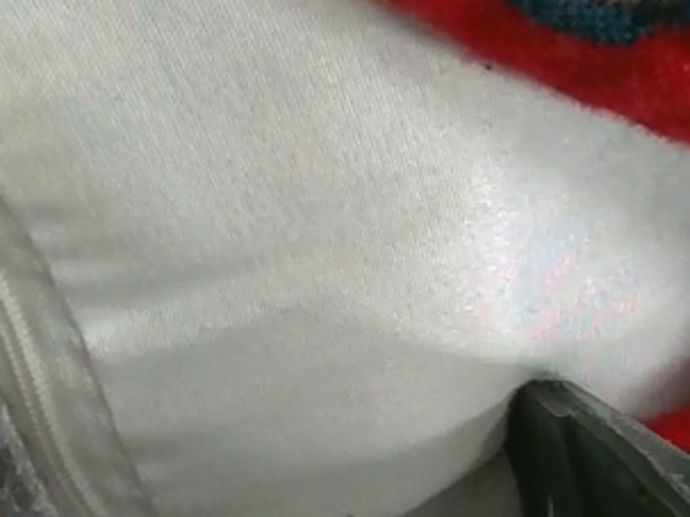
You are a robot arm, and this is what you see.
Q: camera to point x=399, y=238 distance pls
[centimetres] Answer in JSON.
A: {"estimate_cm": 11.6}
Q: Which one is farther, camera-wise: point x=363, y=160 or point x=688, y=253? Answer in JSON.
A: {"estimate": "point x=688, y=253"}
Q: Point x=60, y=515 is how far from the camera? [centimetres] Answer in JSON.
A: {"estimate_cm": 11.9}
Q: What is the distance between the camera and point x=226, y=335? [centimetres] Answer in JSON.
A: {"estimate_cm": 11.5}
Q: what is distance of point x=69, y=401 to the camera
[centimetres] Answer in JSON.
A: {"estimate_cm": 11.5}
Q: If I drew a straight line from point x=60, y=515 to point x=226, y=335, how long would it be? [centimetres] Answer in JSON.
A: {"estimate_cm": 3.1}
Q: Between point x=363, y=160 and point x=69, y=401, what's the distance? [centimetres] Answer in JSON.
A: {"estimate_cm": 4.5}
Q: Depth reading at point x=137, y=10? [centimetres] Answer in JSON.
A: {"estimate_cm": 10.4}
